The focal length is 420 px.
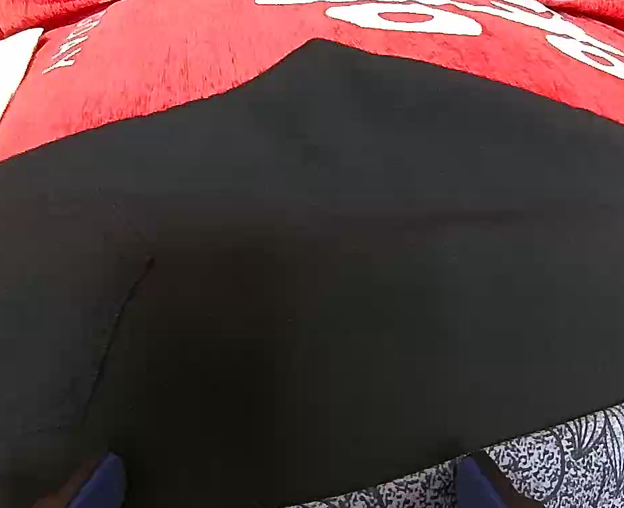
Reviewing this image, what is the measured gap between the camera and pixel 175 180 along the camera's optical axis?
0.14 metres

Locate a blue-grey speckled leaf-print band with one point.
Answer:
[623, 442]

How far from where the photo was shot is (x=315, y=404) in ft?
0.35

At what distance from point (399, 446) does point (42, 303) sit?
122 mm

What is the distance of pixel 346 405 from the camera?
0.11 m

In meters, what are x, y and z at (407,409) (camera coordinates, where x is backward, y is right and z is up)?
(-0.106, 0.027, -0.041)

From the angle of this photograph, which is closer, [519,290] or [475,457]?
[475,457]

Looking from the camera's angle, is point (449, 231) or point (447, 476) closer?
point (447, 476)

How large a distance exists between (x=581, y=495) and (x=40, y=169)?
23.4cm

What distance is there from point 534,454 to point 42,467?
14.7cm

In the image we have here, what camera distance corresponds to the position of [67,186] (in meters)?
0.14

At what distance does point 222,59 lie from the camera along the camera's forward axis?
22.5 centimetres

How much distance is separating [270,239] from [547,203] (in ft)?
0.36

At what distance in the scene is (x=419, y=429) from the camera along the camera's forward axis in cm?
10.3

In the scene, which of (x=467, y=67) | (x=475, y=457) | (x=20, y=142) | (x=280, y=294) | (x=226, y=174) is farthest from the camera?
(x=467, y=67)

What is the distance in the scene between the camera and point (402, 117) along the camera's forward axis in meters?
0.16

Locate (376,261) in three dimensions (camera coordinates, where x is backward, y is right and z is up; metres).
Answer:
(-0.130, 0.020, -0.002)

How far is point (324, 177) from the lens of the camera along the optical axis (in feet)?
0.48
